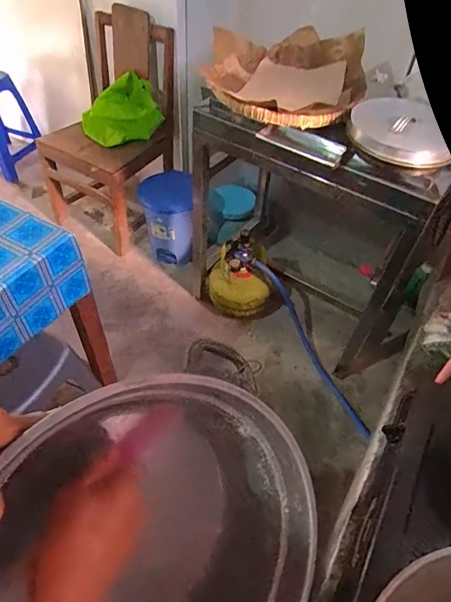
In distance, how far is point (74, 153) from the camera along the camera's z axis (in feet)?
5.481

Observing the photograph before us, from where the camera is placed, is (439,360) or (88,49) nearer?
(439,360)

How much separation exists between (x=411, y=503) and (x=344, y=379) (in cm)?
78.9

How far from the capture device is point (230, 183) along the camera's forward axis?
172.7cm

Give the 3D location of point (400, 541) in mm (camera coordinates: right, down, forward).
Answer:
(306, 421, 713)

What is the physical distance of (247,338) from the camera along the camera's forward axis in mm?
1606

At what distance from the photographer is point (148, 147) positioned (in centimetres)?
168.1

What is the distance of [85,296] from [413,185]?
81.1 cm

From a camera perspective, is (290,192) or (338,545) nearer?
(338,545)

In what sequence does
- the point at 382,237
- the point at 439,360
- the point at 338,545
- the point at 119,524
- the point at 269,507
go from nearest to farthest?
the point at 119,524 < the point at 269,507 < the point at 338,545 < the point at 439,360 < the point at 382,237

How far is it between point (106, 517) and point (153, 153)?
160.6 cm

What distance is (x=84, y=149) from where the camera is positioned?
1.663 m

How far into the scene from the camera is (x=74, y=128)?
173.9 centimetres

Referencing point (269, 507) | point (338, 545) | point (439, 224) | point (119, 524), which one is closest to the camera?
point (119, 524)

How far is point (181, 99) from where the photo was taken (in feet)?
5.175

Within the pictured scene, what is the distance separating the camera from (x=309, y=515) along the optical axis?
15.57 inches

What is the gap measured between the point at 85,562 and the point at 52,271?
65.8cm

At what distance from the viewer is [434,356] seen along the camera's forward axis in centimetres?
104.8

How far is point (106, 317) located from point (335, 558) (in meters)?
1.165

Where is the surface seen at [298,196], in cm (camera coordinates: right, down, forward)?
(30.3, -43.5, 169.5)

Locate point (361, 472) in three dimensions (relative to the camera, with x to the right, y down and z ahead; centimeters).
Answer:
(29.7, 37.3, 88.8)

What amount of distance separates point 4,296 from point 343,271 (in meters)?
1.396

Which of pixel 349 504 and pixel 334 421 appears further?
pixel 334 421
